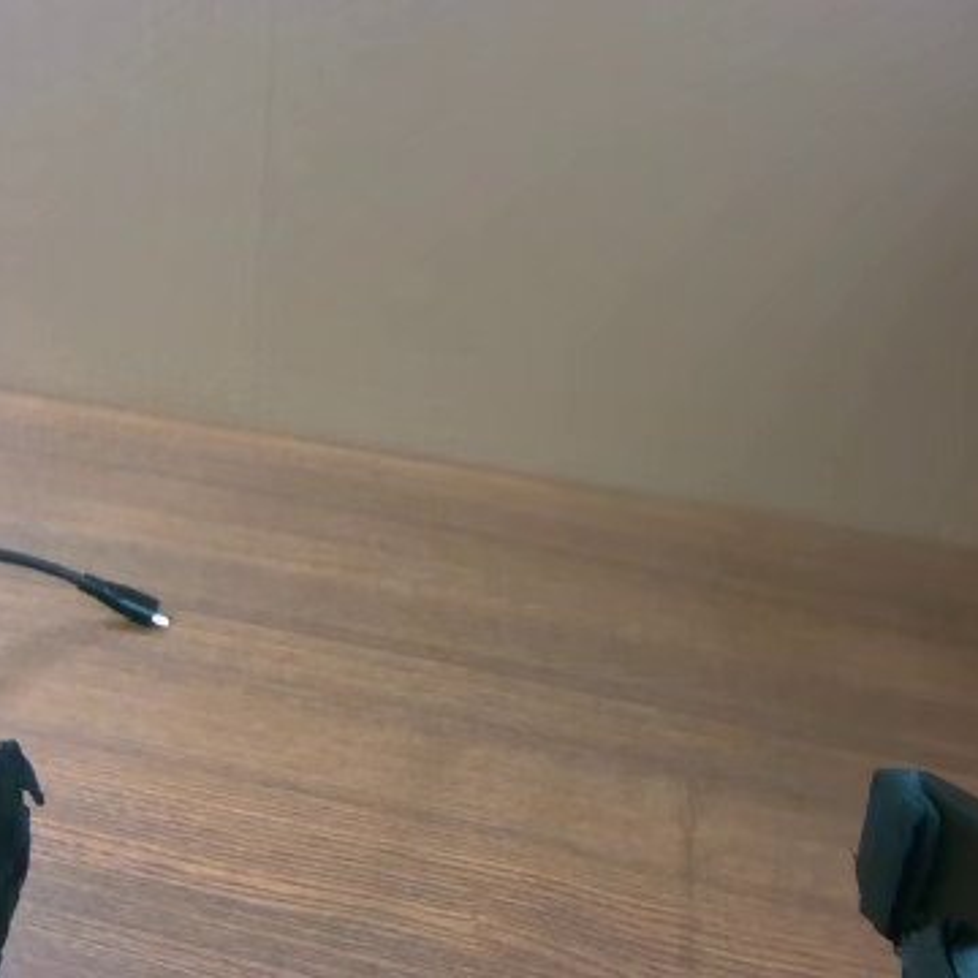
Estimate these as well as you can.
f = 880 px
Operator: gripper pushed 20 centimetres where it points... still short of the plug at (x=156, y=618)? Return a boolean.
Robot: True
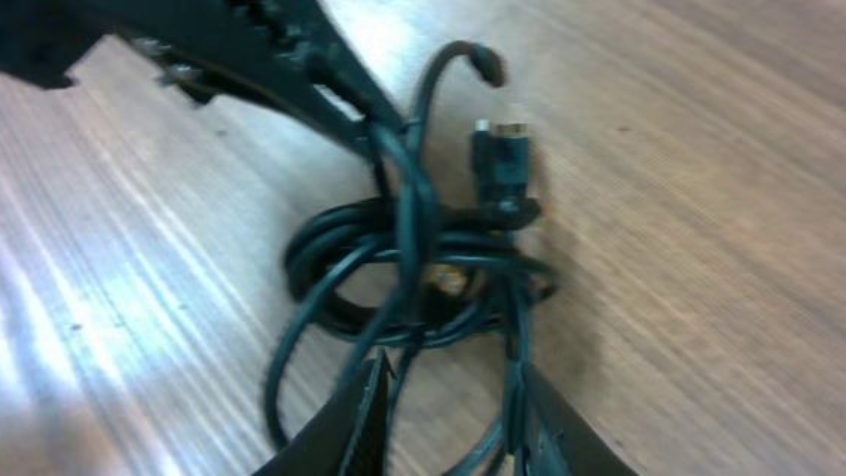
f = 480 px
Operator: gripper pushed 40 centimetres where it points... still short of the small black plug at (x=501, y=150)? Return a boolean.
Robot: False
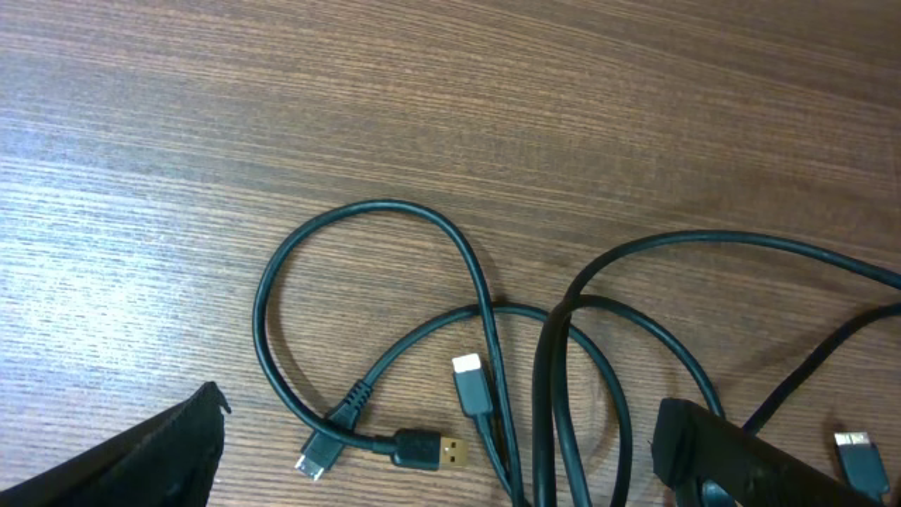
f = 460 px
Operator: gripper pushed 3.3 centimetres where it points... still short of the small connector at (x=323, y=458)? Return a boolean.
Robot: True
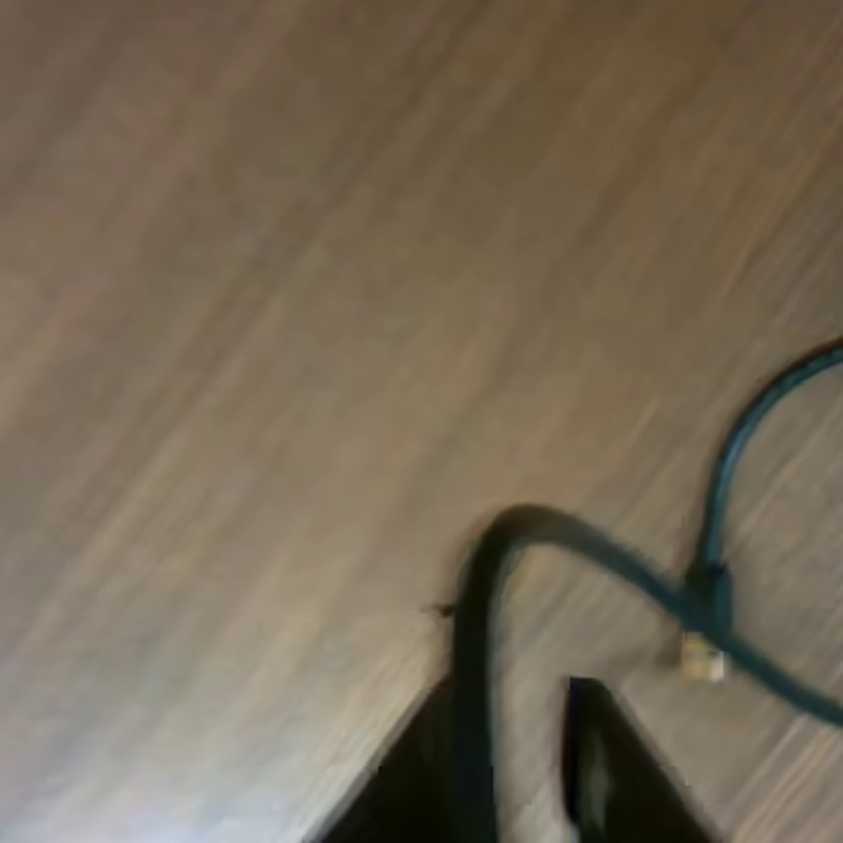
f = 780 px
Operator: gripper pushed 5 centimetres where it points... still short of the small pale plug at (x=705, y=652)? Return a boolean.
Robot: True
